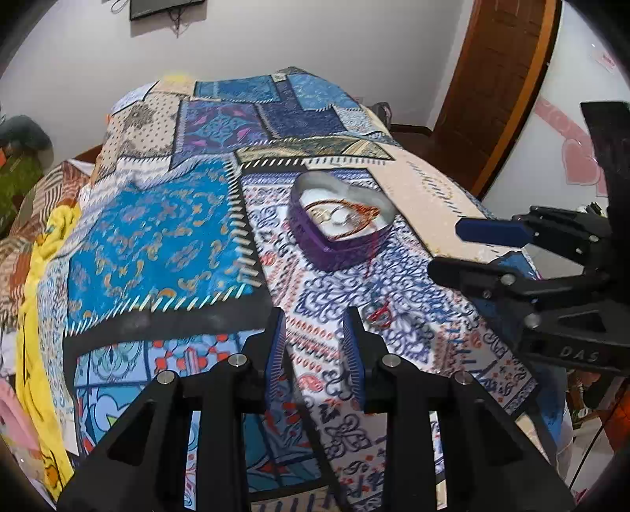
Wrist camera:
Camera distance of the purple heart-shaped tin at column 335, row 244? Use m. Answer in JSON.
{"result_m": 0.177}

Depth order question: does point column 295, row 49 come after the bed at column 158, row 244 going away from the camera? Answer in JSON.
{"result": true}

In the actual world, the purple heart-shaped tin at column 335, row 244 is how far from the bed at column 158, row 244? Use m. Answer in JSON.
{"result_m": 0.165}

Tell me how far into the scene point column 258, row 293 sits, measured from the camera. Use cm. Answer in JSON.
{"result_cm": 18.4}

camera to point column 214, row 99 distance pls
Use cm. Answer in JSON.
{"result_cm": 50.5}

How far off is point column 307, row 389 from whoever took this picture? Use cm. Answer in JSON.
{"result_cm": 14.3}

